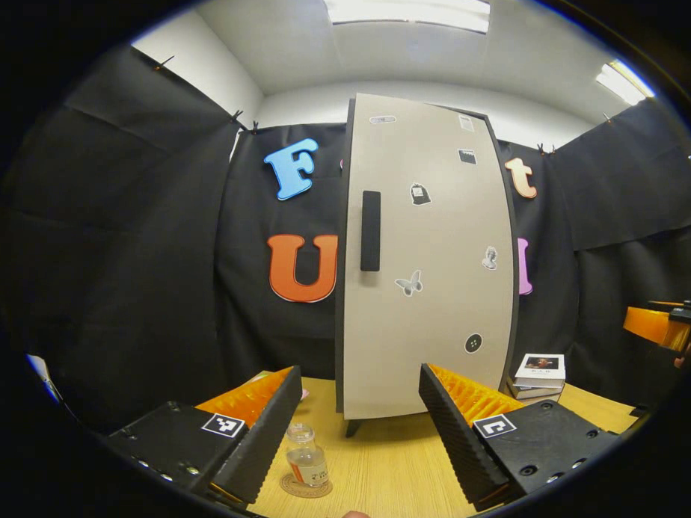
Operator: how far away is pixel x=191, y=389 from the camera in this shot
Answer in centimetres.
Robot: 69.5cm
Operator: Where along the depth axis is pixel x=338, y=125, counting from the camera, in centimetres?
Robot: 102.7cm
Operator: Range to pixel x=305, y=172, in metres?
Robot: 0.988m
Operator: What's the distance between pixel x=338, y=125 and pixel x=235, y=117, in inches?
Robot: 21.3in
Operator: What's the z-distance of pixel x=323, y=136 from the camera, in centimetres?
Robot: 101.9cm
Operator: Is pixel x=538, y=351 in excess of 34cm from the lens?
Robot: yes
